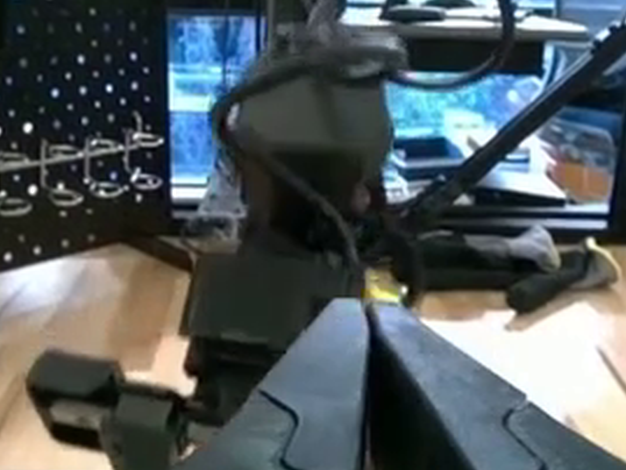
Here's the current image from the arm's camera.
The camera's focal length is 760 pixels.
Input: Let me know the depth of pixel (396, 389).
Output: In camera coordinates, pixel (396, 389) has a depth of 83 mm.
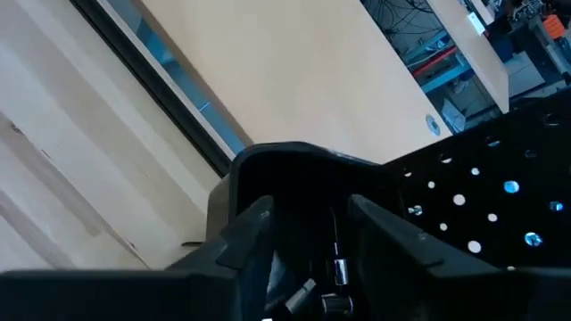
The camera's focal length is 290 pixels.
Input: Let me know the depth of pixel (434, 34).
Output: In camera coordinates, pixel (434, 34) has a depth of 2334 mm.
